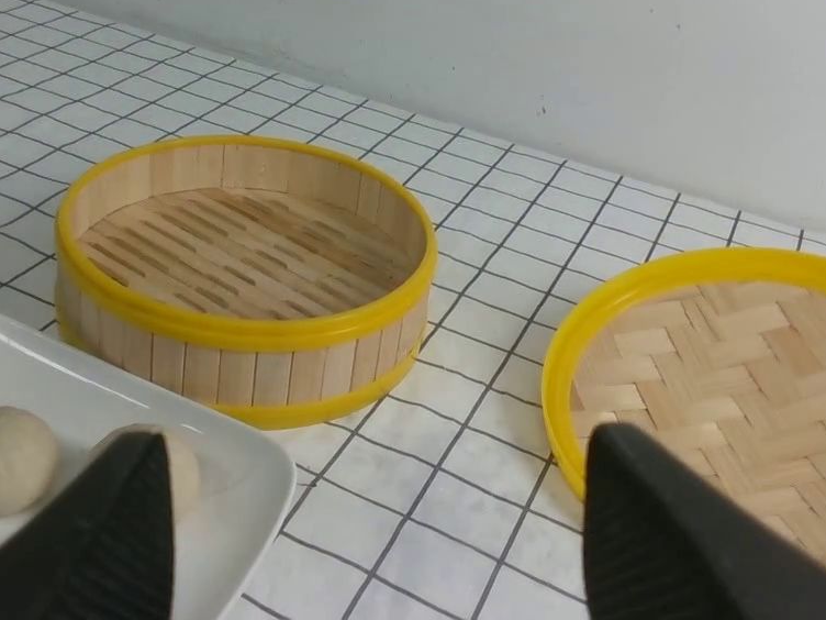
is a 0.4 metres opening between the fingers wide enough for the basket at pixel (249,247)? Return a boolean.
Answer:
True
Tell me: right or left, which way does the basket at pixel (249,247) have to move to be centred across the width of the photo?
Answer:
Right.
